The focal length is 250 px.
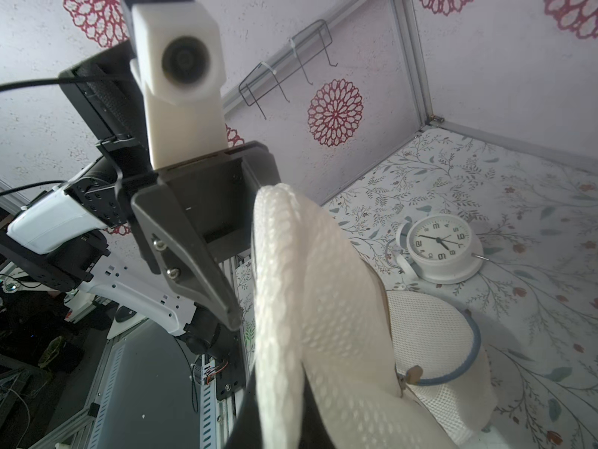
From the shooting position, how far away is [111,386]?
723 millimetres

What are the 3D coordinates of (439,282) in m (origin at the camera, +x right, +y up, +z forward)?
(0.242, -0.094, 0.461)

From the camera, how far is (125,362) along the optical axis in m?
0.77

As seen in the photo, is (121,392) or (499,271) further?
(121,392)

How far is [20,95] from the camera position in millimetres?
480

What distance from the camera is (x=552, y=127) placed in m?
0.53

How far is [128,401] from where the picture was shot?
64.9 centimetres

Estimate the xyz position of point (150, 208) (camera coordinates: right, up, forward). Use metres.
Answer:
(-0.080, 0.008, 0.128)

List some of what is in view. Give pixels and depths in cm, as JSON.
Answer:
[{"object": "clock", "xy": [442, 240], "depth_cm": 46.8}]

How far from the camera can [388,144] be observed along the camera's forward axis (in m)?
0.83

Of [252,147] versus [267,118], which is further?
[267,118]

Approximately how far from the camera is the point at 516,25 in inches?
18.82

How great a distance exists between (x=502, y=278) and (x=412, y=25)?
595 mm

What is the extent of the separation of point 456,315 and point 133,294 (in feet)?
1.74

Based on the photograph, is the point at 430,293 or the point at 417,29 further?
the point at 417,29

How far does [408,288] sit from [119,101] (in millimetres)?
501

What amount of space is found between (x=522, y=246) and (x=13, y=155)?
1.05 meters

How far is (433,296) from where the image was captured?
0.43m
